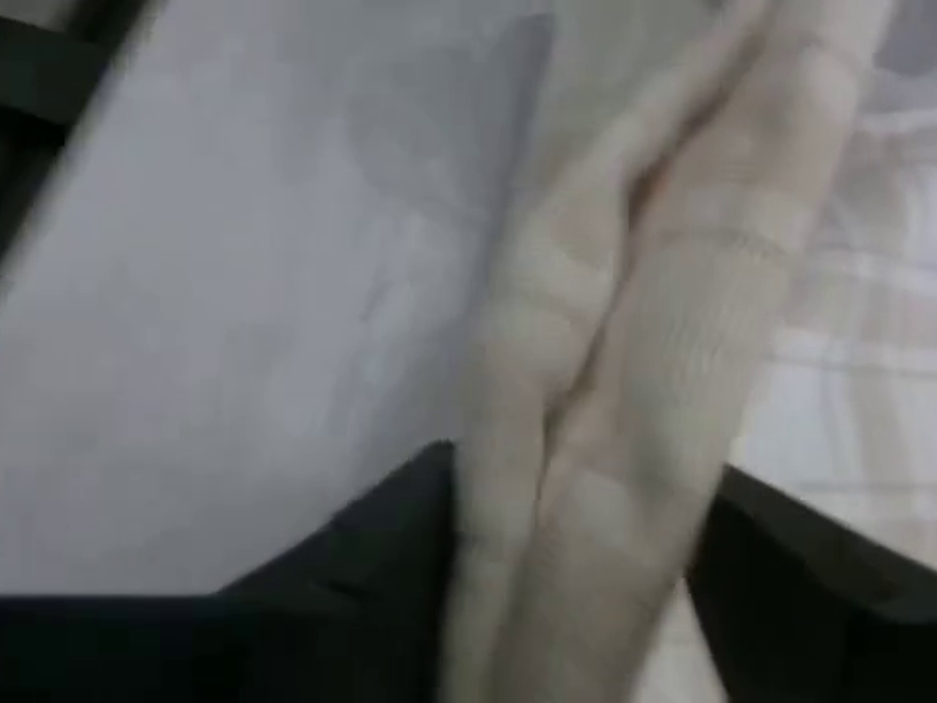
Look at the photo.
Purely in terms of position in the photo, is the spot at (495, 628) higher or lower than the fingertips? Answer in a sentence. In the photo, the spot at (495, 628) appears lower than the fingertips.
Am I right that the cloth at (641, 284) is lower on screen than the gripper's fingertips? No.
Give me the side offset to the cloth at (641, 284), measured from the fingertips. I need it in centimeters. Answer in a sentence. In the left-right direction, the cloth at (641, 284) is displaced from the claw by 1.3 cm to the right.
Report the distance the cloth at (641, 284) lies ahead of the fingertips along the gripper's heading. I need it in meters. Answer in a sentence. Only counting the approach direction, the cloth at (641, 284) is forward of the fingertip plane by 0.014 m.
